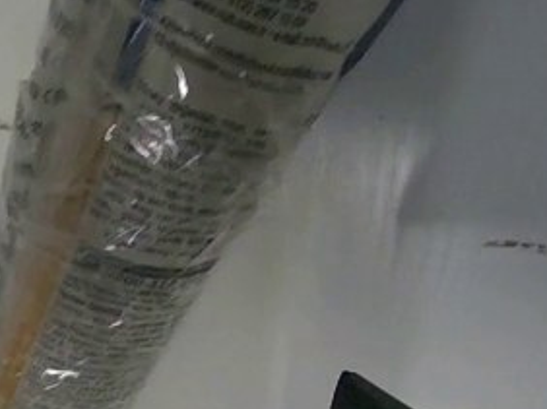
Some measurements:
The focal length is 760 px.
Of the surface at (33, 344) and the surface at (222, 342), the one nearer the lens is the surface at (33, 344).
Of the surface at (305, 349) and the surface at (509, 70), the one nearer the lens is the surface at (509, 70).
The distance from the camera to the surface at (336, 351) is 198 millimeters.
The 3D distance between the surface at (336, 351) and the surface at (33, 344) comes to 77 millimeters.
